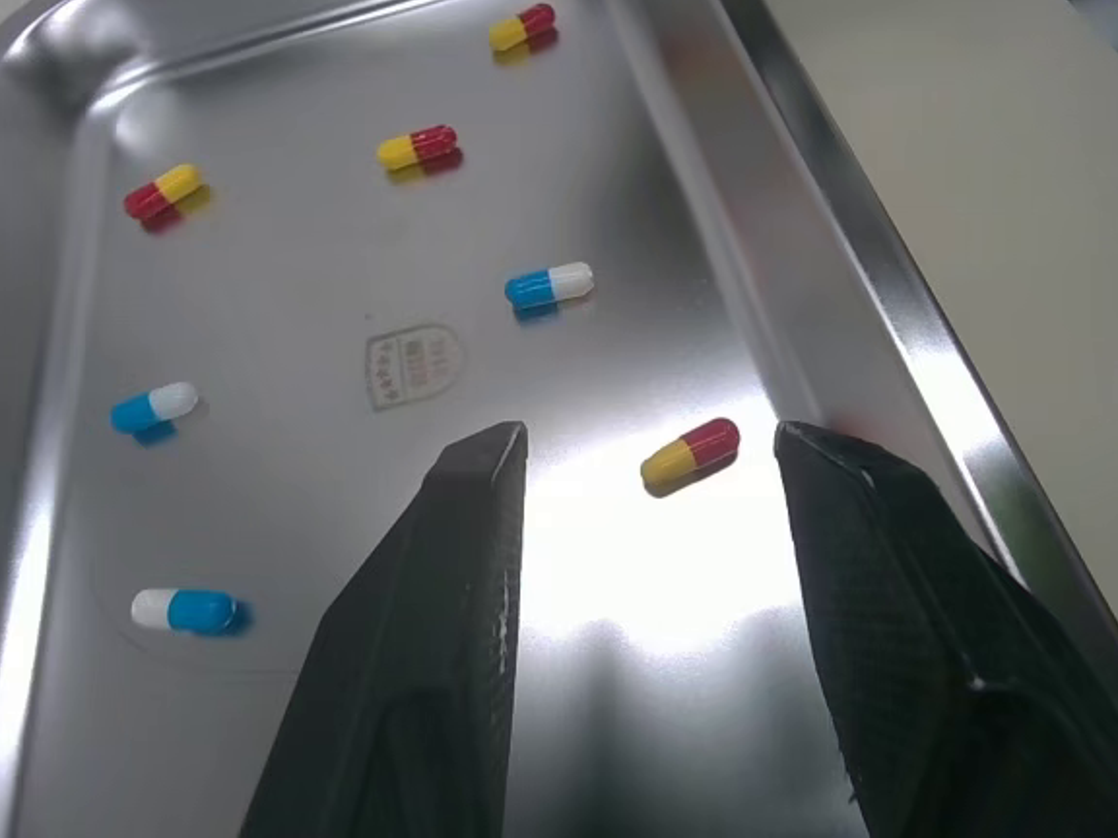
Input: How far back from the lens is the blue-white capsule at [548, 286]? I need it in centimeters. Format: JSON
Output: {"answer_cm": 16.8}
Input: How big is the red-yellow capsule at [690, 454] along its longest side? I need it in centimeters. Format: JSON
Output: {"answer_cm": 2.0}
Input: Depth to the red-yellow capsule at [690, 454], please. I need it in centimeters. Format: JSON
Output: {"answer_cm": 14.4}
